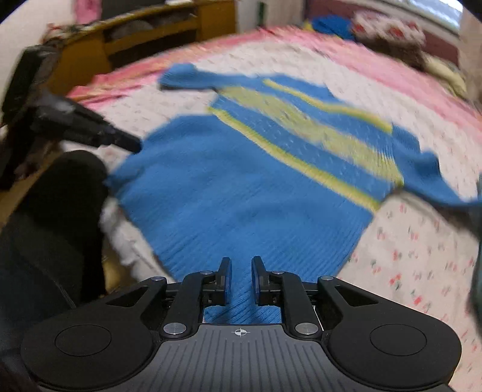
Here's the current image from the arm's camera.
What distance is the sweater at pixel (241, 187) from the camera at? 0.270 meters.
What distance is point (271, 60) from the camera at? 0.552 meters.
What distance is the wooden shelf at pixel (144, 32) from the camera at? 0.904 meters.
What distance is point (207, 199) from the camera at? 0.260 meters.
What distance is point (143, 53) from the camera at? 1.030 meters.
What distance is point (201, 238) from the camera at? 0.231 meters.
